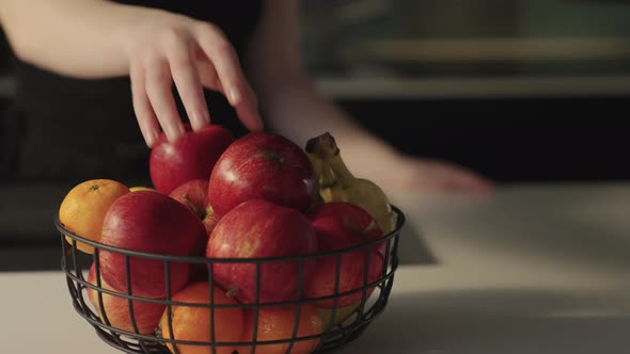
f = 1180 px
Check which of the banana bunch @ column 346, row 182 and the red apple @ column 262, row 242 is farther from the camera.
the banana bunch
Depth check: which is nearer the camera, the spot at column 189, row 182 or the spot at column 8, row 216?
the spot at column 189, row 182
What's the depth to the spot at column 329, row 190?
97.9 centimeters
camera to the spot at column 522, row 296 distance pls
107.0 centimeters
